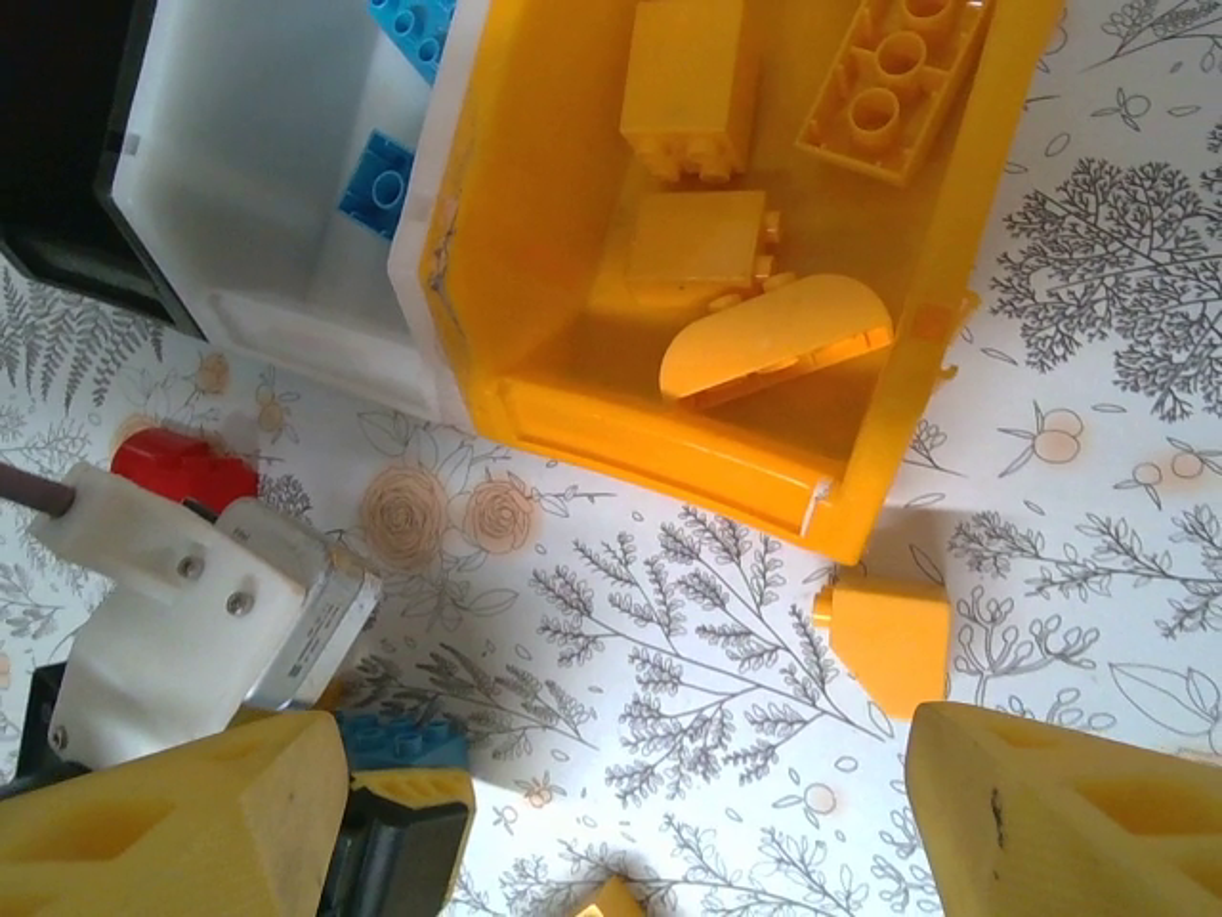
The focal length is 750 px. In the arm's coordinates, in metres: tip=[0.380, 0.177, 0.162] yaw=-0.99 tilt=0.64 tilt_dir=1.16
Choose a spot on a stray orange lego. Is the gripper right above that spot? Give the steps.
Stray orange lego: pixel (888, 639)
Spot straight below the gripper: (800, 607)
Offset right in the image ≈ 0.027 m
Offset up in the image ≈ -0.005 m
Image right, in the arm's axes = (cos(yaw), sin(yaw)) = (cos(-0.99), sin(-0.99)) = (0.549, -0.836)
Image up, in the arm's axes = (-sin(yaw), cos(yaw)) = (0.836, 0.549)
Move = offset right × image right + offset up × image up = 0.027 × (0.549, -0.836) + (-0.005) × (0.836, 0.549) = (0.011, -0.025) m
Target = tip + move = (0.380, 0.177) + (0.011, -0.025) = (0.391, 0.152) m
Distance to move = √(0.011² + (-0.025)²) = 0.027 m
Lined up (within 0.02 m)? 0.027 ≥ 0.02, so no
